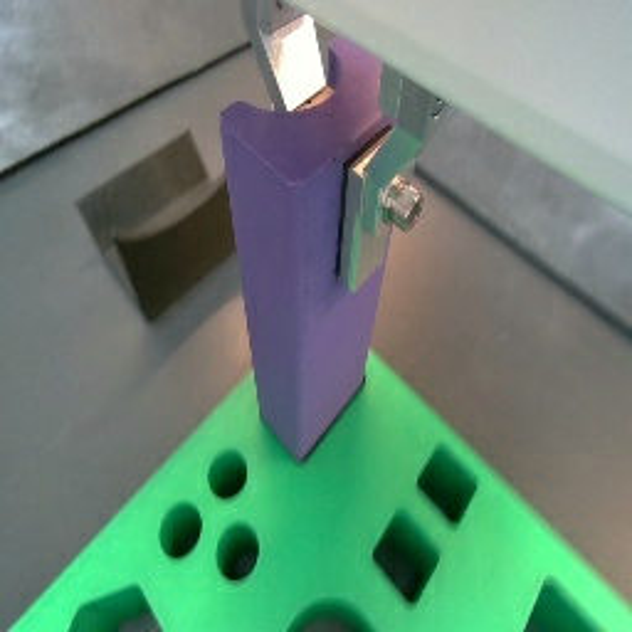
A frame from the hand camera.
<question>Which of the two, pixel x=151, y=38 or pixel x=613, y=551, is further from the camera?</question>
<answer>pixel x=151, y=38</answer>
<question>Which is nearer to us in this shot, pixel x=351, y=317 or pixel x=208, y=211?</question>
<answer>pixel x=351, y=317</answer>
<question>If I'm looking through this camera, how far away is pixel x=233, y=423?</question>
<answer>22.9 centimetres</answer>
